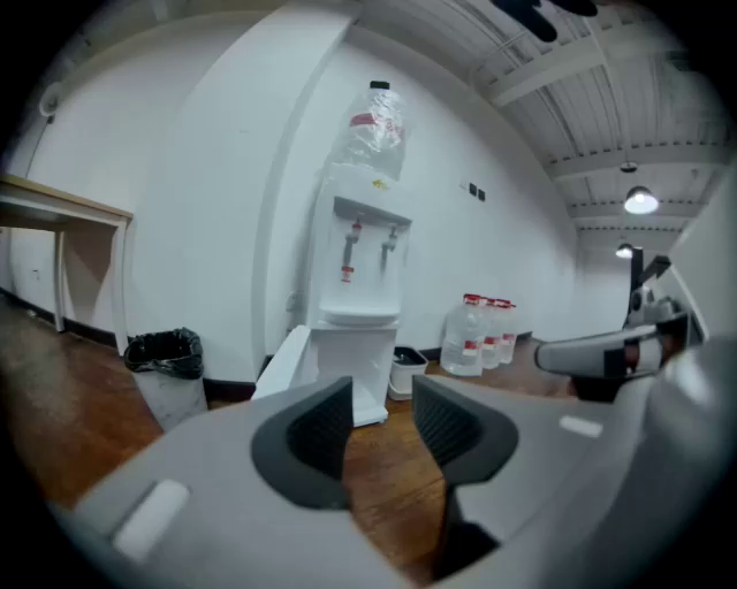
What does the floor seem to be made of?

The floor seems to be made of wood.

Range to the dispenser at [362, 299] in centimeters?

48.2

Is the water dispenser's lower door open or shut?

Open

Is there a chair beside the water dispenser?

No, there isn't.

